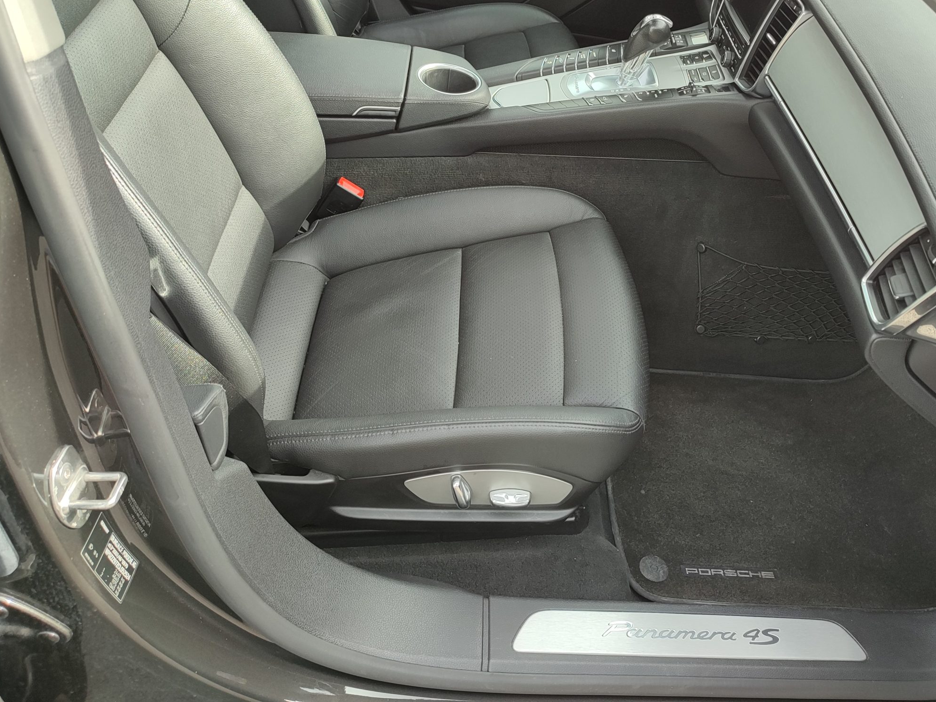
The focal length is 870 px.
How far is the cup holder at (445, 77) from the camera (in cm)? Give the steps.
Opposite edges: (418, 75), (479, 82)
Physical size ~ 9.6 cm
Size in the image = sqrt((479 - 418)**2 + (82 - 75)**2) = 61 px
Depth = focal length * physical size / size in the image = 870 * 9.6 / 61 = 136.9 cm
